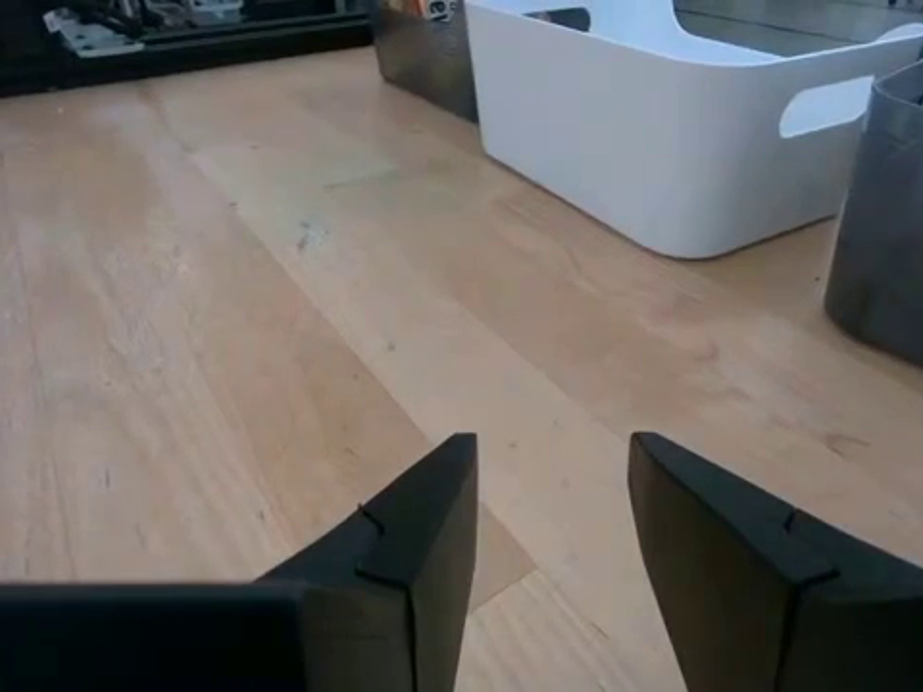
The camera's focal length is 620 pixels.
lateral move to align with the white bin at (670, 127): 2.3 in right.
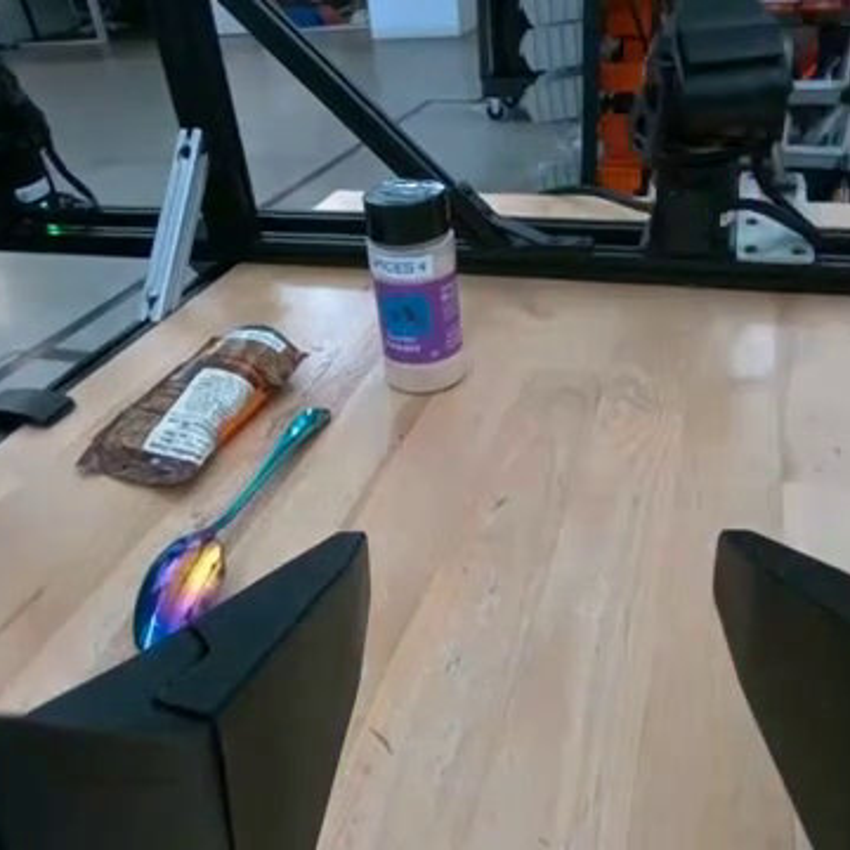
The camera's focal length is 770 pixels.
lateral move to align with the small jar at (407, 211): 1.6 in left.
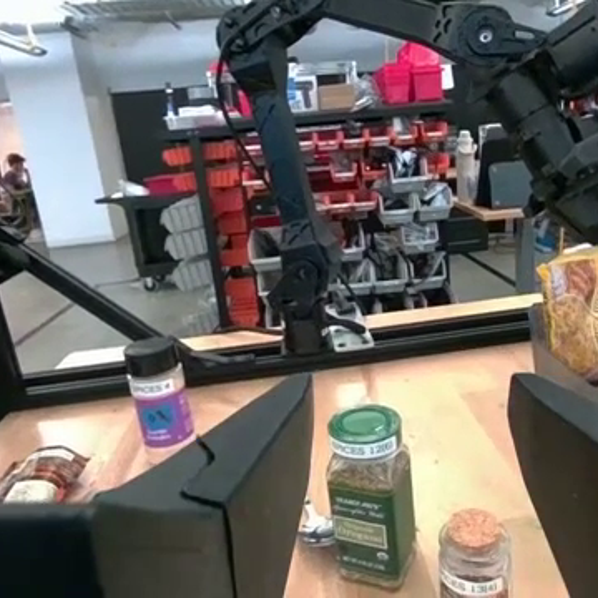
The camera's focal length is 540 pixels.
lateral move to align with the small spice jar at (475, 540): 2.1 in right.
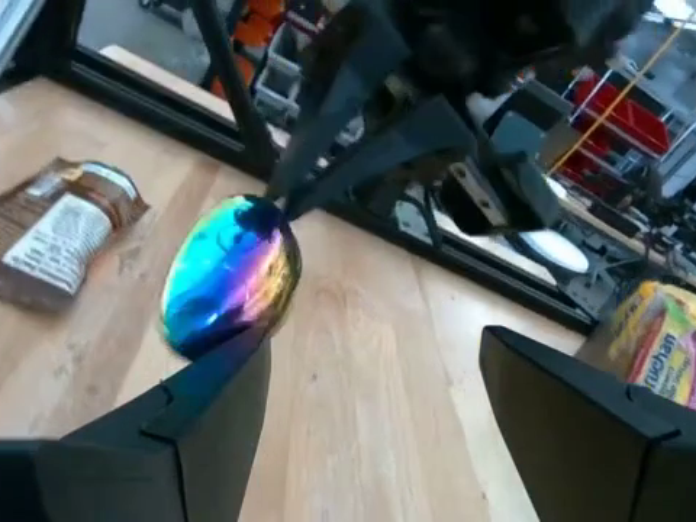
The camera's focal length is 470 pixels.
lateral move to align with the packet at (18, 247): 7.1 in left.
